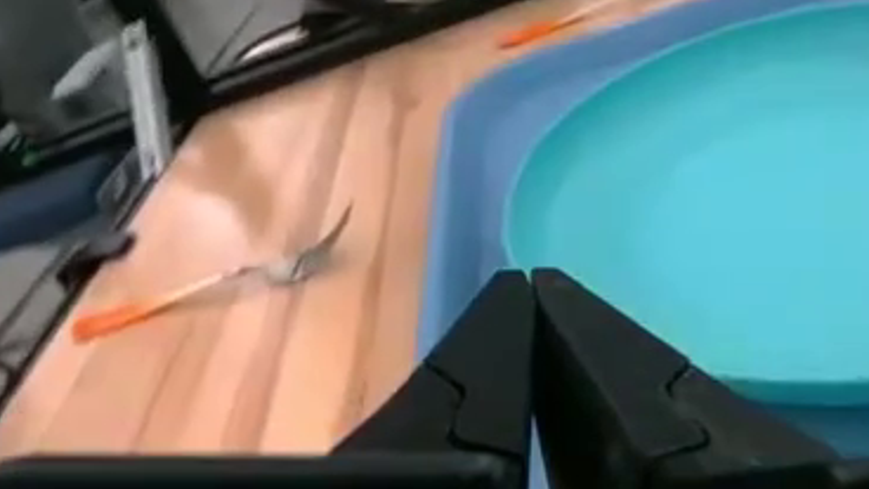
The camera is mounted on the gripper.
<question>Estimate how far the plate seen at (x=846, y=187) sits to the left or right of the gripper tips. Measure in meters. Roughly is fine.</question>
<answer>0.16 m right to line up with the plate seen at (x=846, y=187).</answer>
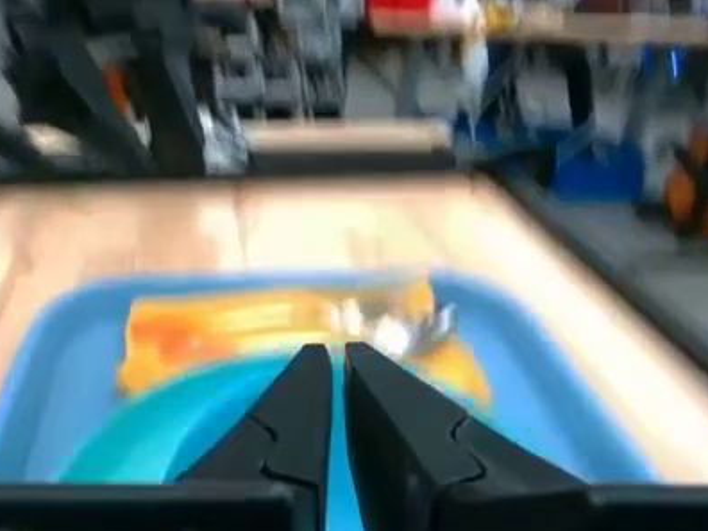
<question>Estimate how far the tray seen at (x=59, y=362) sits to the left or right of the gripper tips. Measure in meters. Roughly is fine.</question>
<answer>0.16 m left to line up with the tray seen at (x=59, y=362).</answer>
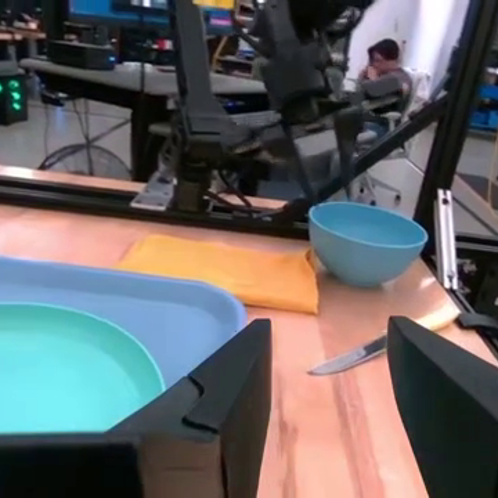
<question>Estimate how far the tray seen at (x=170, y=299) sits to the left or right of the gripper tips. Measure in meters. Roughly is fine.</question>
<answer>0.13 m left to line up with the tray seen at (x=170, y=299).</answer>
